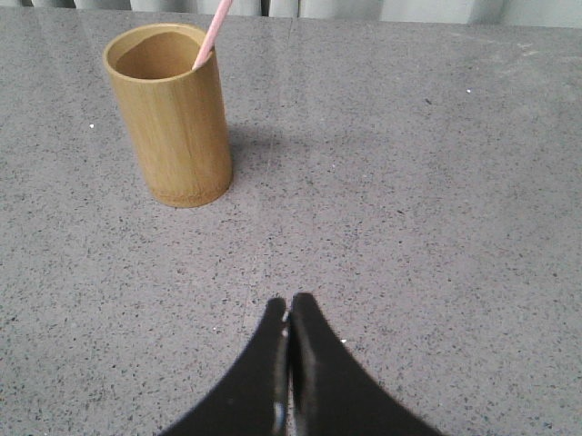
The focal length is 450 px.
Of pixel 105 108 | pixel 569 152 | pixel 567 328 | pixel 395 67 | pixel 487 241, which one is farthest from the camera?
pixel 395 67

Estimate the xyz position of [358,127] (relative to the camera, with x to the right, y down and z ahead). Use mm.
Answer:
(74, -83, 466)

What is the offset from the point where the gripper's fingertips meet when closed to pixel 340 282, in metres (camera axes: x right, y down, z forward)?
(0.037, 0.026, 0.225)

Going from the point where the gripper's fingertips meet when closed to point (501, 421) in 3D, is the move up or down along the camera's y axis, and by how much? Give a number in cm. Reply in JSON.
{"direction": "down", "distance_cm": 9.9}

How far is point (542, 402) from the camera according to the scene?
0.931 feet

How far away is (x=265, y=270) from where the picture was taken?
34.8 centimetres

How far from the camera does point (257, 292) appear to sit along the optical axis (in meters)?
0.335

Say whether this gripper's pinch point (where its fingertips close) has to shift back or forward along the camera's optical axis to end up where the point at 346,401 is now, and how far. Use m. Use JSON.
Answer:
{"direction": "back", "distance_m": 0.048}

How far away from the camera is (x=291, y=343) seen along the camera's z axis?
0.090 m

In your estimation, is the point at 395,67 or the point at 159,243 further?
the point at 395,67

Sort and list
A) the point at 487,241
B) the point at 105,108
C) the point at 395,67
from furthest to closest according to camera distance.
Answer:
1. the point at 395,67
2. the point at 105,108
3. the point at 487,241

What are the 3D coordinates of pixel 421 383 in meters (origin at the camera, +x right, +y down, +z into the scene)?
(0.086, 0.114, 0.291)

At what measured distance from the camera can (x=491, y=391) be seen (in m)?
0.288

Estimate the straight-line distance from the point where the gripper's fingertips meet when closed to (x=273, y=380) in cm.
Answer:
4.1

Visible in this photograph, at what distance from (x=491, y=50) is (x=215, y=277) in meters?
0.459

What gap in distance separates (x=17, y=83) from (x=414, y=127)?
17.51 inches

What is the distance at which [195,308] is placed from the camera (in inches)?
12.83

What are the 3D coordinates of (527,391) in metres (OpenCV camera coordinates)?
(0.153, 0.118, 0.288)

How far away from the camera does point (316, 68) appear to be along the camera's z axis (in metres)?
0.540

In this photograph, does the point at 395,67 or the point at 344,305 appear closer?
the point at 344,305

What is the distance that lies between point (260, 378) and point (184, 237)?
30.3 centimetres

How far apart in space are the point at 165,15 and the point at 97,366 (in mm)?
495

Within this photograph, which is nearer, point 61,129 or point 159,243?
point 159,243

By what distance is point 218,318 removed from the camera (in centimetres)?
32.1

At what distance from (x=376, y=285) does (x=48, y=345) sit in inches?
9.25

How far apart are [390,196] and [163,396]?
243 millimetres

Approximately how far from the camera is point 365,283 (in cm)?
34.1
